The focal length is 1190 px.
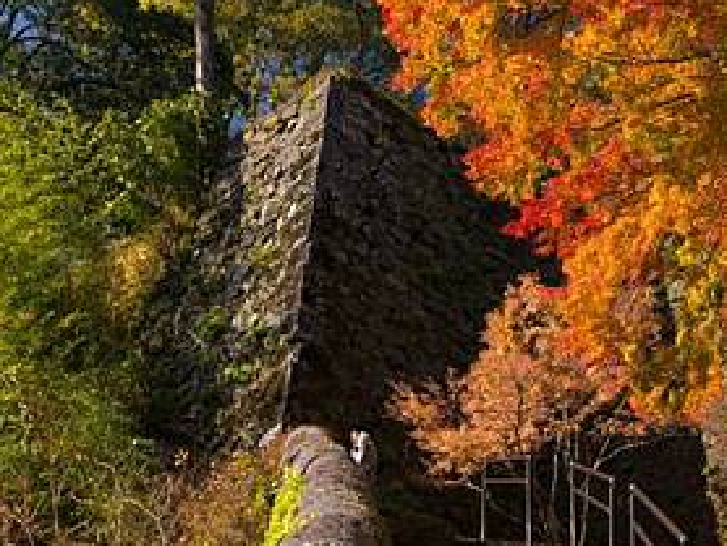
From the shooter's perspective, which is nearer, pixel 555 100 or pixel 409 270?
pixel 555 100

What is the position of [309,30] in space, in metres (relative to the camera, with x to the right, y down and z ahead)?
(-1.07, -4.87, 23.79)

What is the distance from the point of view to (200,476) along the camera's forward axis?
12303 millimetres

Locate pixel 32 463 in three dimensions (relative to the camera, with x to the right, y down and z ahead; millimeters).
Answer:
(-2794, 1608, 10622)

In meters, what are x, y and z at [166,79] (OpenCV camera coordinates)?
(-3.68, -3.65, 22.62)

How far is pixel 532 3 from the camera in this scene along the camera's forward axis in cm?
775

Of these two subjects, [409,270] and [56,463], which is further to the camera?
[409,270]

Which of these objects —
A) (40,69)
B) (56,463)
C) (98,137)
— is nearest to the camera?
(56,463)

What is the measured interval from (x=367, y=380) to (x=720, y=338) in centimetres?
408

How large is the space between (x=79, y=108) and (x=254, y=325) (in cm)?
957

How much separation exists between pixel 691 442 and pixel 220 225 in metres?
6.79

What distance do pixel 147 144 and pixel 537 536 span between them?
763 centimetres

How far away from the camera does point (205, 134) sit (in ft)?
56.5

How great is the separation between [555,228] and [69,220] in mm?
7128

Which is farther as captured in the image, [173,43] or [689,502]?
[173,43]

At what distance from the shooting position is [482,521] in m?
12.6

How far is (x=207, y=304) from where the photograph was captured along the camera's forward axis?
14.7 metres

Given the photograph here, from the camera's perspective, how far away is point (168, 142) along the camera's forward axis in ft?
55.4

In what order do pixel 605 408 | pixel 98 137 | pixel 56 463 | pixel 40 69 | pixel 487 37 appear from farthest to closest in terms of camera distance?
pixel 40 69, pixel 98 137, pixel 605 408, pixel 56 463, pixel 487 37

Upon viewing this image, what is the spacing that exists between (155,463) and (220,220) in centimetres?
446

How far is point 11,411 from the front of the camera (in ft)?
35.8

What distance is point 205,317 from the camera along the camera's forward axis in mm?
14457

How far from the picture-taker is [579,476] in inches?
561
